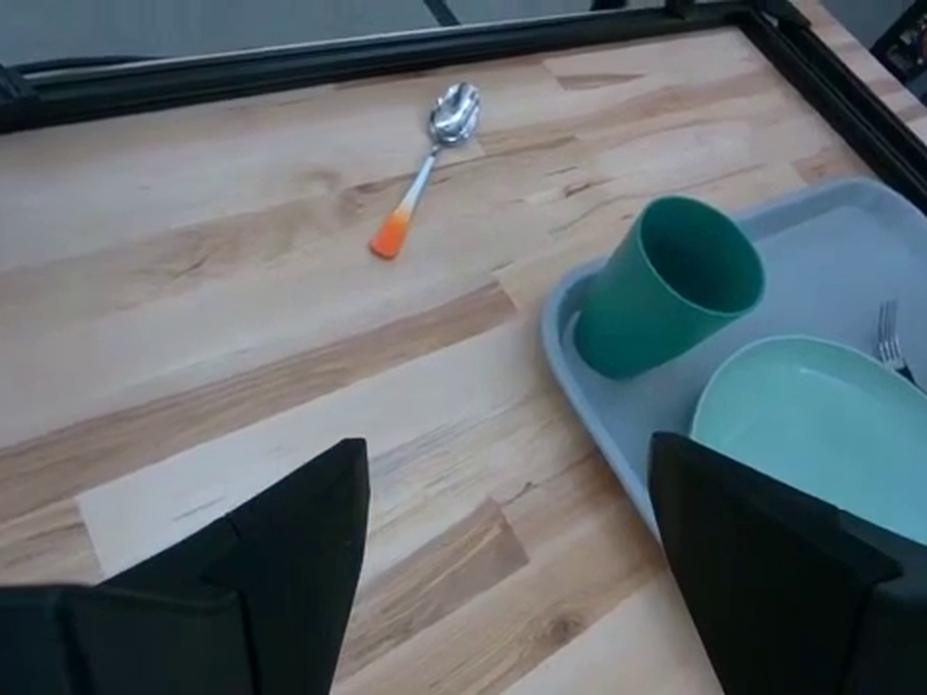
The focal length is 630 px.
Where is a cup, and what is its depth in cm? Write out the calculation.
Pixel: (686, 263)
Edge pixels: (590, 366), (735, 222)
Size in the image = √((735 − 590)² + (366 − 222)²) = 204 px
Physical size ≈ 11.9 cm
Depth = focal length × physical size / size in the image = 630 × 11.9 / 204 = 36.8 cm
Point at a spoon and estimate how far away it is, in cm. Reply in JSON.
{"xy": [454, 114], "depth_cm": 46.3}
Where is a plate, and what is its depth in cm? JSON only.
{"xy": [812, 414], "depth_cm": 43.4}
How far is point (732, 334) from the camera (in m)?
0.46
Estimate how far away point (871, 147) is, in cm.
63.6
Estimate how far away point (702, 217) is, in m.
0.36
